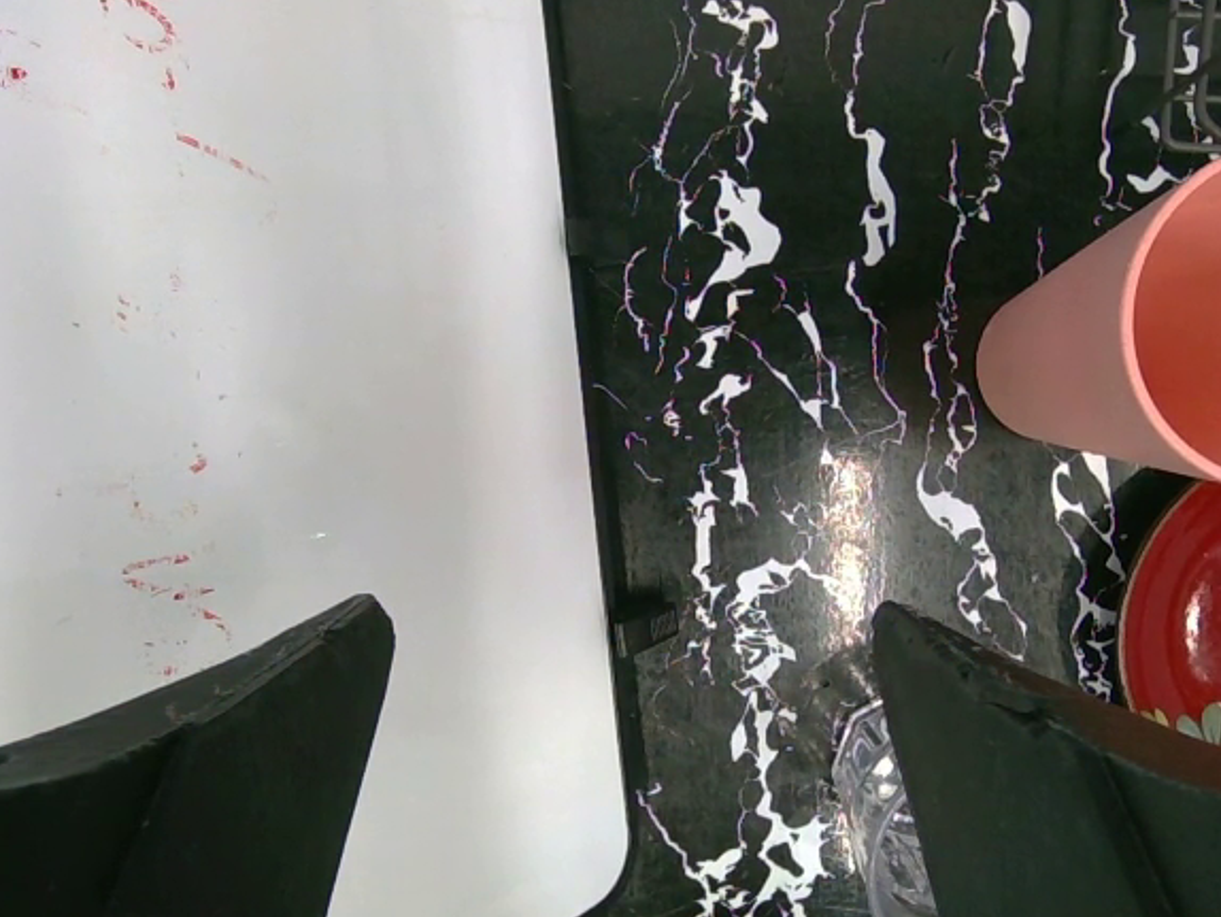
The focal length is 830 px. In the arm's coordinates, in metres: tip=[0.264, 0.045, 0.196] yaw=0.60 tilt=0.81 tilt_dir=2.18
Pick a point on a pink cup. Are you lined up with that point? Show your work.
Pink cup: at (1168, 349)
Going straight down, the gripper lands at: (642, 532)
Offset right in the picture ≈ 0.191 m
Offset up in the picture ≈ 0.073 m
Picture right, in the arm's axes = (cos(yaw), sin(yaw)) = (cos(0.60), sin(0.60)) = (0.825, 0.565)
Picture up, in the arm's axes = (-sin(yaw), cos(yaw)) = (-0.565, 0.825)
Move = offset right · picture right + offset up · picture up = 0.191 · (0.825, 0.565) + 0.073 · (-0.565, 0.825) = (0.116, 0.168) m
New position = tip + move = (0.264, 0.045) + (0.116, 0.168) = (0.380, 0.213) m
Length of the move = √(0.116² + 0.168²) = 0.204 m
Lined up (within 0.02 m)? 0.204 ≥ 0.02, so no
